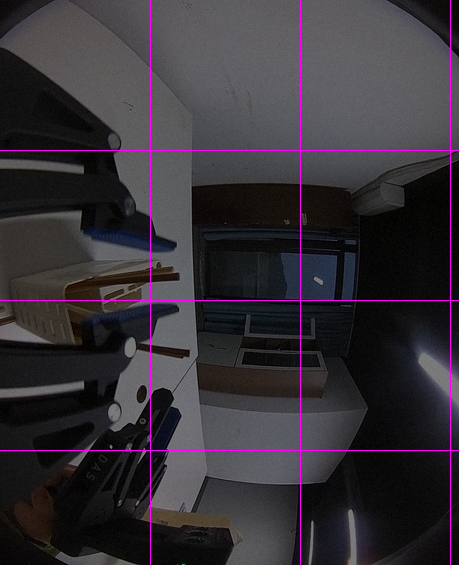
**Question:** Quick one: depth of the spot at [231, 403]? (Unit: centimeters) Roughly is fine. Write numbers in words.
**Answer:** two hundred fifteen centimetres

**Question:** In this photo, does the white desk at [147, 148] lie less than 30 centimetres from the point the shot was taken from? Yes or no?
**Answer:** no

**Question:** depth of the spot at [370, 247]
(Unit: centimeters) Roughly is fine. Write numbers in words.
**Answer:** two hundred fifty-eight centimetres

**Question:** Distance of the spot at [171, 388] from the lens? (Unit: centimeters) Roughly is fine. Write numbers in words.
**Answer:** seventy-three centimetres

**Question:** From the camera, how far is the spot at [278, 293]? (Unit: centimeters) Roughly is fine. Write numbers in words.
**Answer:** three hundred twenty-six centimetres

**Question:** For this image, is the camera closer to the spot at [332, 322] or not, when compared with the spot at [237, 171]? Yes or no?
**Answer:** no

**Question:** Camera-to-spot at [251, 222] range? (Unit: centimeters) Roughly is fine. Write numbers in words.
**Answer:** two hundred nine centimetres

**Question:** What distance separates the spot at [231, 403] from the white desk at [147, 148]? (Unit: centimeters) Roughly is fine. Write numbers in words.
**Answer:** two hundred forty-two centimetres

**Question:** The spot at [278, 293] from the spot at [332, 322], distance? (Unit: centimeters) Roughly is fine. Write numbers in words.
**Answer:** ninety-nine centimetres

